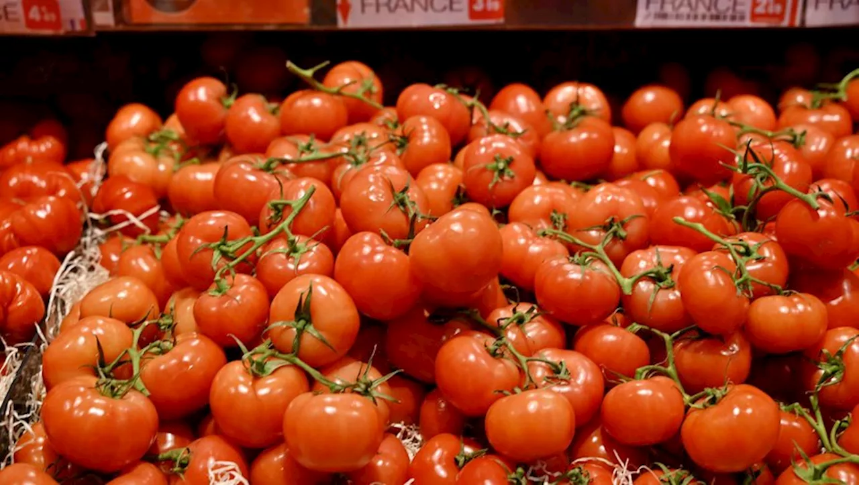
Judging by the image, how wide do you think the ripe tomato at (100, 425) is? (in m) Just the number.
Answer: 0.07
